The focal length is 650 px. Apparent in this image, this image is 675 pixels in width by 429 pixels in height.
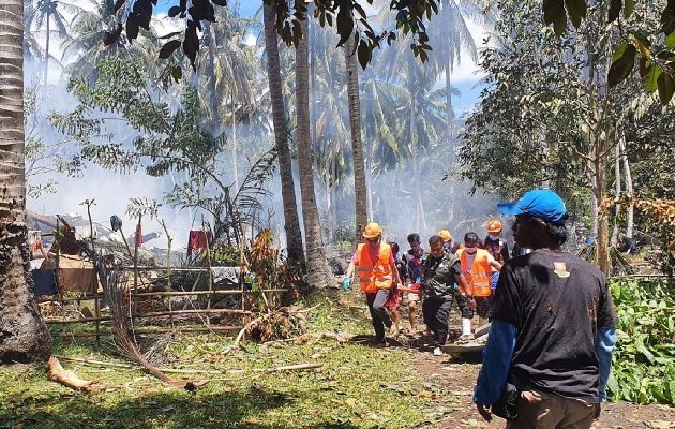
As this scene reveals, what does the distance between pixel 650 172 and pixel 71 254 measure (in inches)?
590

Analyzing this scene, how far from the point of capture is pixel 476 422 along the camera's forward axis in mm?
5465

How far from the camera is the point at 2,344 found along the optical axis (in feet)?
23.0

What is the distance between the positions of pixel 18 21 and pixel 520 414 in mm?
7081

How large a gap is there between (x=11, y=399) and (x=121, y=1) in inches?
187

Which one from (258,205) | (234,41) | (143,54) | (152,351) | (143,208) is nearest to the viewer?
(152,351)

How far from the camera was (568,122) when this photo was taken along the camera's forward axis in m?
13.8

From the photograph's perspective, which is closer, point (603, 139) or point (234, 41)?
point (603, 139)

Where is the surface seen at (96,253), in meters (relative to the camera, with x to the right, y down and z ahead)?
(-3.16, 0.51, 8.59)

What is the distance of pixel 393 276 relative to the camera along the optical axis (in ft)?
30.2

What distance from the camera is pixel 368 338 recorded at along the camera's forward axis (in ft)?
32.0

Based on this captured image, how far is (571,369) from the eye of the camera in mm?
2721

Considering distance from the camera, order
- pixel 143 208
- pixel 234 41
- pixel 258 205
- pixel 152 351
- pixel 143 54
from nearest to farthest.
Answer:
pixel 152 351 → pixel 258 205 → pixel 143 208 → pixel 143 54 → pixel 234 41

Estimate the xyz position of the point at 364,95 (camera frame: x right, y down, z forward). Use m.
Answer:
(2.16, -9.34, 51.53)

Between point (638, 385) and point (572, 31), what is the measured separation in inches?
380

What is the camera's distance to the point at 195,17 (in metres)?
2.53

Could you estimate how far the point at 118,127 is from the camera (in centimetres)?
5994

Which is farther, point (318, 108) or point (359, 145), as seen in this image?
point (318, 108)

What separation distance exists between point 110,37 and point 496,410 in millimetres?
2216

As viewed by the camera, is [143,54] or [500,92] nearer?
[500,92]

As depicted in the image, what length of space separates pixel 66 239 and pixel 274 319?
164 inches

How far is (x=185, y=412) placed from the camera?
5523mm

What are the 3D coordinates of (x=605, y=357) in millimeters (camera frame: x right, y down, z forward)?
(1179, 628, 2869)
